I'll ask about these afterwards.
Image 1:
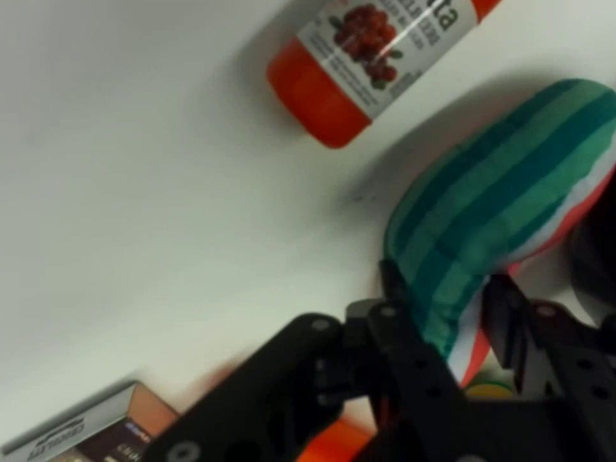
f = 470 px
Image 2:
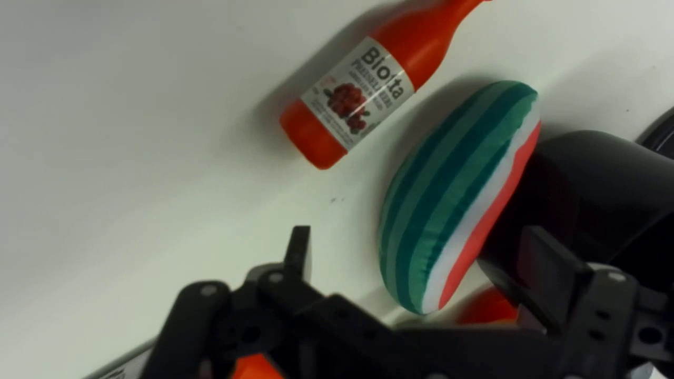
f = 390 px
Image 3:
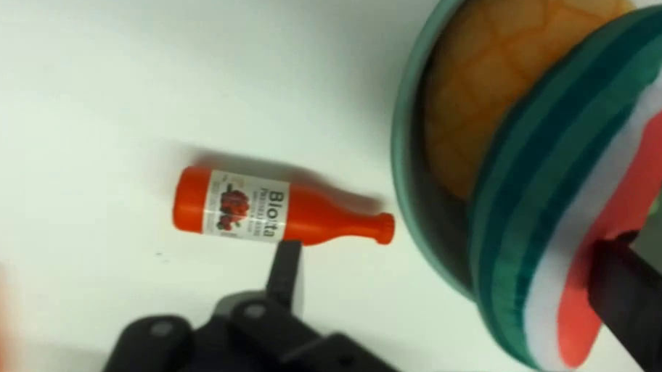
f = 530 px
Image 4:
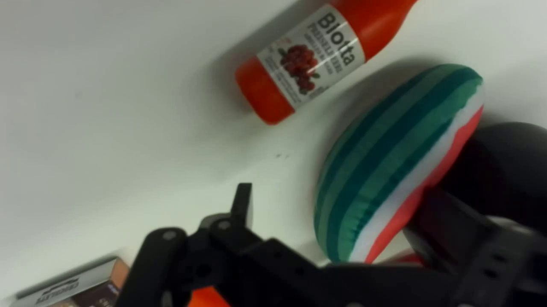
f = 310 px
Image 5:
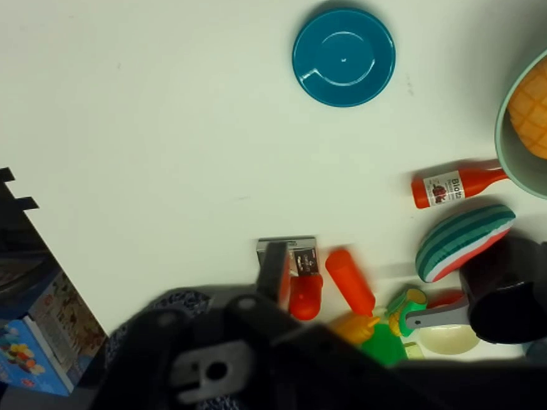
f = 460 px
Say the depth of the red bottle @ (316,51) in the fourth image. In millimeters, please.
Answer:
About 129 mm.
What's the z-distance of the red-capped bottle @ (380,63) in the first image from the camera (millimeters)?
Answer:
About 117 mm.
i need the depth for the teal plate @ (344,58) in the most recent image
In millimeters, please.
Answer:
About 442 mm.
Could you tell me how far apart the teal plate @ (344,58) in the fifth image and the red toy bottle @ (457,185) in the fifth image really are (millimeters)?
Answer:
About 180 mm.
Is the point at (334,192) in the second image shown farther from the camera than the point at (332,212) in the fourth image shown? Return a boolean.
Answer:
True
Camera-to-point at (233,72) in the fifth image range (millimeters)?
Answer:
About 475 mm.
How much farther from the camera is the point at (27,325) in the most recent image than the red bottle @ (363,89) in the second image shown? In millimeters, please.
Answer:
892 mm.
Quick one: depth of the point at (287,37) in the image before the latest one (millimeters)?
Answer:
About 134 mm.
